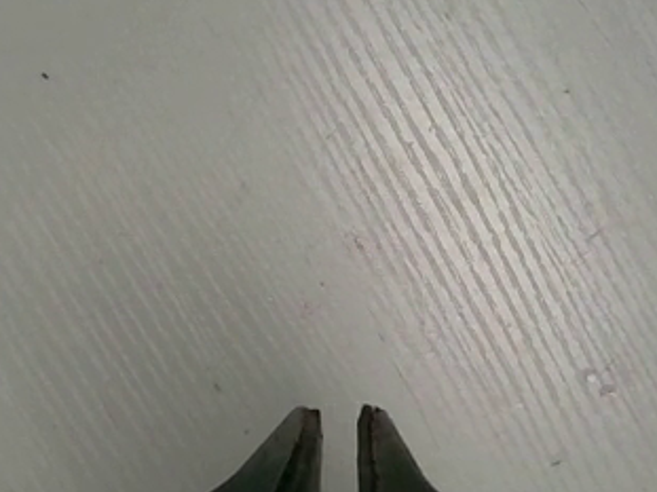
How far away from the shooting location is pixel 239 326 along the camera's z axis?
0.218 metres

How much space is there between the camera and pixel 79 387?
0.716 ft

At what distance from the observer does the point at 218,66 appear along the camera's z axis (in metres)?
0.226

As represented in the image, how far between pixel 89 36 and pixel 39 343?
8.2cm

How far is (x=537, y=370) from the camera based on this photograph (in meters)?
0.212

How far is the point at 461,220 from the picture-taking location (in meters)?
0.218

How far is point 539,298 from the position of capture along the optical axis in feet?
0.702

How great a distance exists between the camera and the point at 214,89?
0.225 meters

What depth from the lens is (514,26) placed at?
222mm

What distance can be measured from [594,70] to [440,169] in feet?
0.159

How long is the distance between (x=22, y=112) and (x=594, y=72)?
151 millimetres

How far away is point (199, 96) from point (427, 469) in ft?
0.377

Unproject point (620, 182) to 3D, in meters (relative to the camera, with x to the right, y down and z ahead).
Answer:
(0.077, -0.017, 0.216)

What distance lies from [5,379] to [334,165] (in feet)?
0.339

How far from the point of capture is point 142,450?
215mm

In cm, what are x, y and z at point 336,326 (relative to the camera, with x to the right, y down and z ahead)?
(0.2, 2.1, 21.6)

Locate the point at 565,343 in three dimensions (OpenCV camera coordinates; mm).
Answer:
(62, 25, 212)

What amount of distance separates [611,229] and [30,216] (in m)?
0.153
